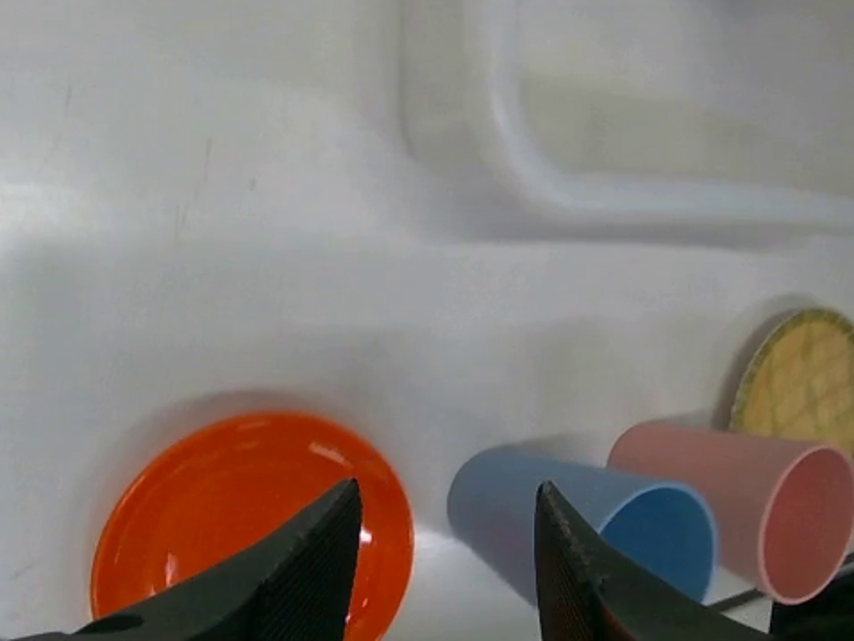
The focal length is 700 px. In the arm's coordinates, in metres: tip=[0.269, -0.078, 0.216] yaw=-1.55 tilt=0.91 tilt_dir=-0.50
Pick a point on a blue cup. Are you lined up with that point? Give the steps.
Blue cup: at (576, 481)
Where the gripper would land if lowered straight down: (222, 398)
Error right in the picture ≈ 0.137 m
Error up in the picture ≈ -0.037 m
Picture right, in the arm's axes = (cos(yaw), sin(yaw)) = (cos(-1.55), sin(-1.55)) = (0.021, -1.000)
Picture up, in the arm's axes = (-sin(yaw), cos(yaw)) = (1.000, 0.021)
Move = error right × picture right + error up × picture up = 0.137 × (0.021, -1.000) + (-0.037) × (1.000, 0.021) = (-0.034, -0.138) m
Goal = tip + move = (0.269, -0.078) + (-0.034, -0.138) = (0.235, -0.216) m
Length of the move = √((-0.034)² + (-0.138)²) = 0.142 m
Lined up (within 0.02 m)? 0.142 ≥ 0.02, so no
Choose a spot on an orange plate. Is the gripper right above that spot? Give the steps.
Orange plate: at (240, 522)
Where the gripper would land if lowered straight down: (222, 398)
Error right in the picture ≈ 0.005 m
Error up in the picture ≈ -0.058 m
Picture right, in the arm's axes = (cos(yaw), sin(yaw)) = (cos(-1.55), sin(-1.55)) = (0.021, -1.000)
Picture up, in the arm's axes = (-sin(yaw), cos(yaw)) = (1.000, 0.021)
Move = error right × picture right + error up × picture up = 0.005 × (0.021, -1.000) + (-0.058) × (1.000, 0.021) = (-0.058, -0.006) m
Goal = tip + move = (0.269, -0.078) + (-0.058, -0.006) = (0.211, -0.084) m
Length of the move = √((-0.058)² + (-0.006)²) = 0.058 m
Lined up (within 0.02 m)? 0.058 ≥ 0.02, so no
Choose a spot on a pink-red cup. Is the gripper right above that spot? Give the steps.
Pink-red cup: at (740, 495)
Where the gripper would land if lowered straight down: (222, 398)
Error right in the picture ≈ 0.232 m
Error up in the picture ≈ -0.052 m
Picture right, in the arm's axes = (cos(yaw), sin(yaw)) = (cos(-1.55), sin(-1.55)) = (0.021, -1.000)
Picture up, in the arm's axes = (-sin(yaw), cos(yaw)) = (1.000, 0.021)
Move = error right × picture right + error up × picture up = 0.232 × (0.021, -1.000) + (-0.052) × (1.000, 0.021) = (-0.047, -0.233) m
Goal = tip + move = (0.269, -0.078) + (-0.047, -0.233) = (0.222, -0.311) m
Length of the move = √((-0.047)² + (-0.233)²) = 0.238 m
Lined up (within 0.02 m)? 0.238 ≥ 0.02, so no
